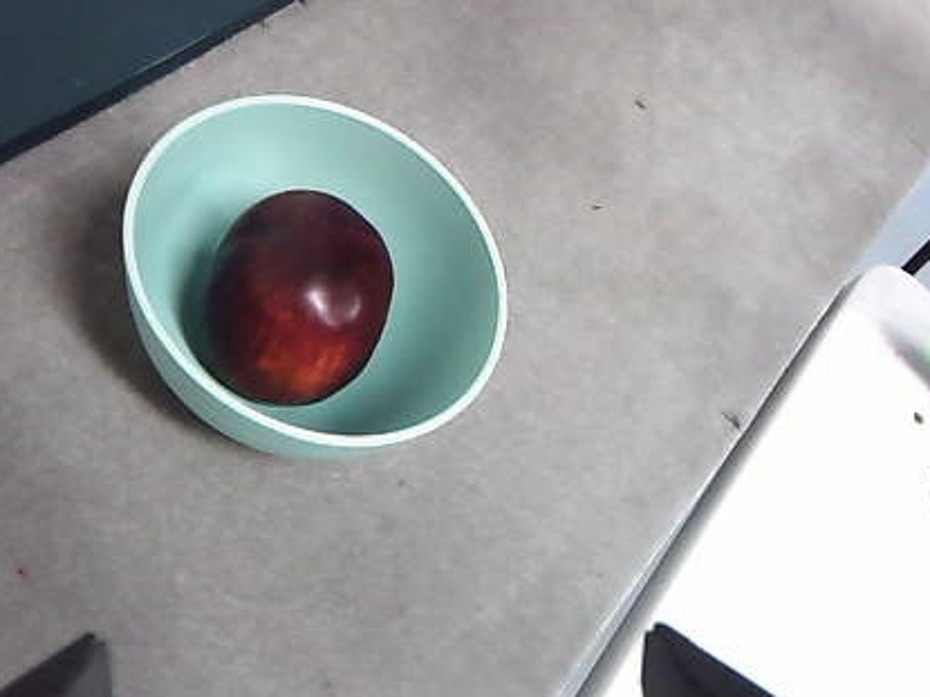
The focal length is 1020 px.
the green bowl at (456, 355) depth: 0.340 m
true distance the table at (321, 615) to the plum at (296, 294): 0.101 m
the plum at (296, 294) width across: 0.054 m
